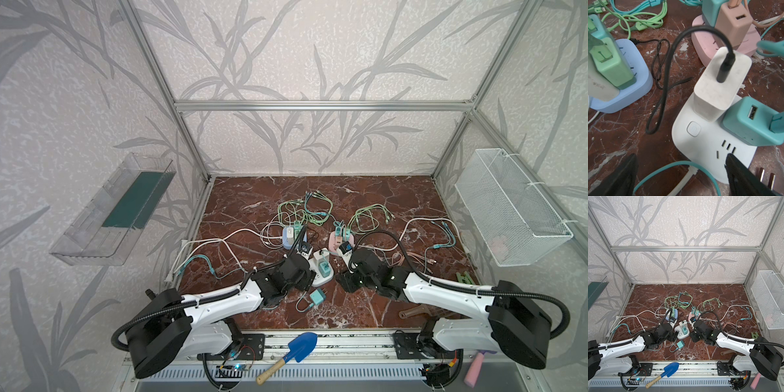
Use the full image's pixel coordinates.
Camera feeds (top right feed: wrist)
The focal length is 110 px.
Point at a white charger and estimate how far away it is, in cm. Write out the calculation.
Pixel: (721, 85)
Endpoints: (701, 75), (737, 93)
Size in the image = sqrt((737 - 701)^2 + (93 - 75)^2) = 40 px
True size: about 3.2 cm
Distance = focal length * true size / size in the image = 110 * 3.2 / 40 = 8.8 cm
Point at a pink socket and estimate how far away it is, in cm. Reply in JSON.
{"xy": [700, 44], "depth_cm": 17.8}
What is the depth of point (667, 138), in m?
0.164
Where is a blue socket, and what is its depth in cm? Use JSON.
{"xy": [636, 85], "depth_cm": 15.8}
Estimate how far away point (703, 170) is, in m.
0.123
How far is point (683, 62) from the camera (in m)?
0.203
